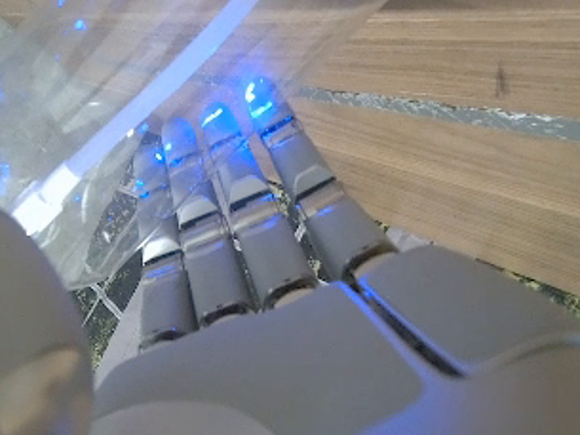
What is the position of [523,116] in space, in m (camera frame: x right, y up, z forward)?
(0.120, 0.049, 0.252)

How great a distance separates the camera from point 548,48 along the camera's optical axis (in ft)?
0.667

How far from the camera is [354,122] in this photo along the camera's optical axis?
351 mm

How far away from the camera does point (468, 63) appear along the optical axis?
0.234 metres

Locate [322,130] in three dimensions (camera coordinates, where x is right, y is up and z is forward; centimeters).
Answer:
(2.6, 7.3, 39.6)

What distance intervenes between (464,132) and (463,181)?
69 mm

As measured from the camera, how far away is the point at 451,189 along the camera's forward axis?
0.374 meters

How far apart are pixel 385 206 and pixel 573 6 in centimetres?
32.4

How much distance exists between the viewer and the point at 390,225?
21.86 inches

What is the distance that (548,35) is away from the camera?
19.7 cm

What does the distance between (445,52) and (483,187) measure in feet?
0.451

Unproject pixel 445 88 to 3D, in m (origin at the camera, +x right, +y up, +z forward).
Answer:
(0.085, 0.067, 0.260)

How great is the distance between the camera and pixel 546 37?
19.8cm

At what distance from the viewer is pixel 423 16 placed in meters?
0.218

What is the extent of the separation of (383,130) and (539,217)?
0.124 meters

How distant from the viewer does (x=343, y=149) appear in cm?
41.4

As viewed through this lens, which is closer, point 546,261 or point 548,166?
point 548,166

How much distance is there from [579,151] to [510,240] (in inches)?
6.36

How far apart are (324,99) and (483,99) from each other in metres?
0.122
